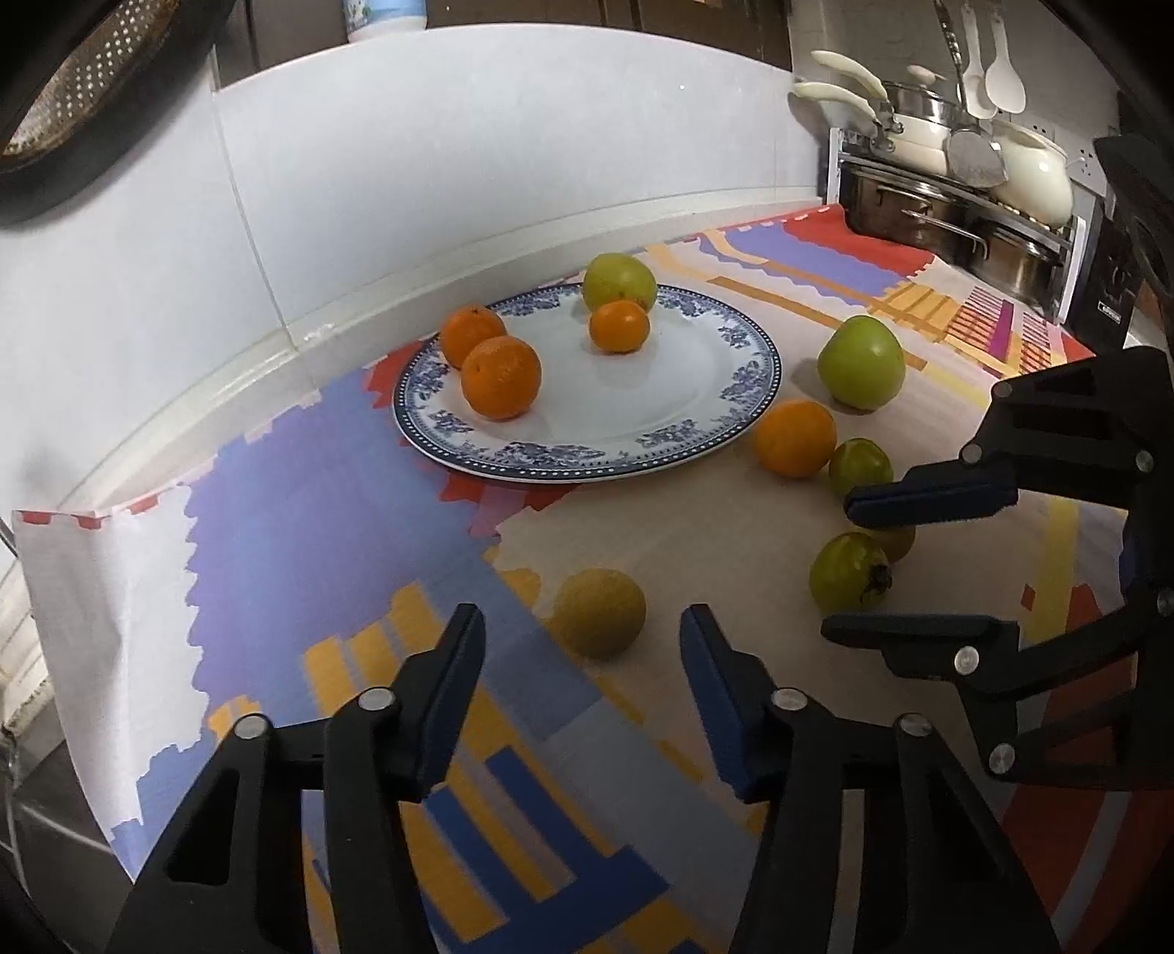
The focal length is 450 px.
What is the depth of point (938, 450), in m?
0.179
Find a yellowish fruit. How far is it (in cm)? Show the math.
Position in the image: (600, 613)
Endpoints: (571, 653), (625, 573)
Size in the image = √((625 - 571)² + (653 - 573)²) = 97 px
Physical size ≈ 2.9 cm
Depth = focal length · physical size / size in the image = 450 · 2.9 / 97 = 13.5 cm
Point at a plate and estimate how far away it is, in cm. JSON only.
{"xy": [705, 434], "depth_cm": 18.4}
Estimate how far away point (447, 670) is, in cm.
8.6
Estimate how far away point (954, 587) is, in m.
0.129
